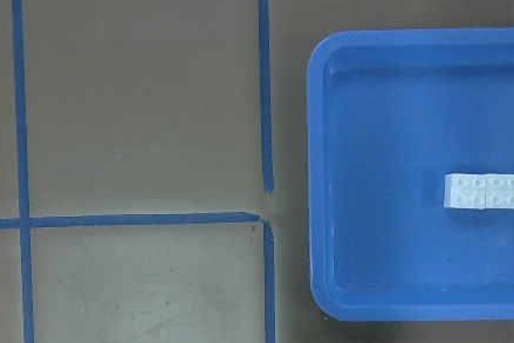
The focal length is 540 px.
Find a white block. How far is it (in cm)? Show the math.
Location: (463, 189)
Edge pixels: (445, 190), (485, 192)
Apparent size = √((485 − 445)² + (192 − 190)²) = 40 px
True size ≈ 3.6 cm
Depth = focal length × true size / apparent size = 540 × 3.6 / 40 = 48.6 cm
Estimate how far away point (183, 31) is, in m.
0.528
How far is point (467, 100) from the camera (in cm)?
52.3
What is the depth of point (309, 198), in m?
0.498
